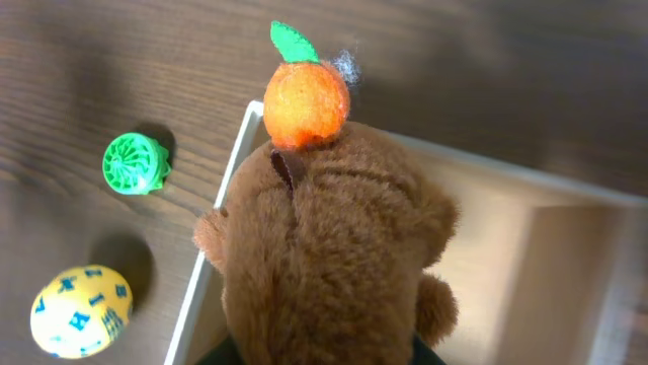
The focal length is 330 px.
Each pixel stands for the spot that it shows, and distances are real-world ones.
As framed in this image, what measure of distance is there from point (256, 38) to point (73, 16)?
0.20m

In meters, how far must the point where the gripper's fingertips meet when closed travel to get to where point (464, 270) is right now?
0.18

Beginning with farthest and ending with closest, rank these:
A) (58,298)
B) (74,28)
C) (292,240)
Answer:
1. (74,28)
2. (58,298)
3. (292,240)

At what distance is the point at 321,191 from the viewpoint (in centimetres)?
7.8

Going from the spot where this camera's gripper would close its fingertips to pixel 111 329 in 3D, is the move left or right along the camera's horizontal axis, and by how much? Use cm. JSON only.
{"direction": "left", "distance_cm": 15.8}

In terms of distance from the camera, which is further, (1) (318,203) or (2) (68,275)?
(2) (68,275)

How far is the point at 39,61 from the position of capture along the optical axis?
0.33 metres

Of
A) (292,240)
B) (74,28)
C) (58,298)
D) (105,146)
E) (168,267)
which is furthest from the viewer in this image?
(74,28)

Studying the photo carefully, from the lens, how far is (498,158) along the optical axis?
0.800ft

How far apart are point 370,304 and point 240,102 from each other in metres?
0.25

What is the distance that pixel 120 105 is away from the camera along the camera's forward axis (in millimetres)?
309

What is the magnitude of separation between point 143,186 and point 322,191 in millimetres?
242

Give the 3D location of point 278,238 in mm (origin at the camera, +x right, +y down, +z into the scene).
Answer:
(-9, 13, 74)

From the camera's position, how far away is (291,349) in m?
0.06

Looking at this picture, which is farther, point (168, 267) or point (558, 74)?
point (168, 267)

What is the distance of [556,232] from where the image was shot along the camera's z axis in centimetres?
21.4

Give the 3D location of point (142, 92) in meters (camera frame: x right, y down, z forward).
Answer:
(-0.167, -0.083, 0.306)

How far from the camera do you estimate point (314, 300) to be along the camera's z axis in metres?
0.07

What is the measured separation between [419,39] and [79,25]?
0.33 m

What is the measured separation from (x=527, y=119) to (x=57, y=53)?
0.44 m

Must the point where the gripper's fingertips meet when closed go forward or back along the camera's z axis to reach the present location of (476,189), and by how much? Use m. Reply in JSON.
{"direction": "forward", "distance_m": 0.149}

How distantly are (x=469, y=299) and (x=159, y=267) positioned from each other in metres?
0.25

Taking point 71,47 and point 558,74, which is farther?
point 71,47

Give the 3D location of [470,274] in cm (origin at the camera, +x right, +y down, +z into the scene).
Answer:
(10.9, 6.8, 23.9)

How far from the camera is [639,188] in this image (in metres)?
0.23

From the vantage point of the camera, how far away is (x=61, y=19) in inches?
13.06

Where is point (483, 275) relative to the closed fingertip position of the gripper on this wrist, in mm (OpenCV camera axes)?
(118, 33, 143)
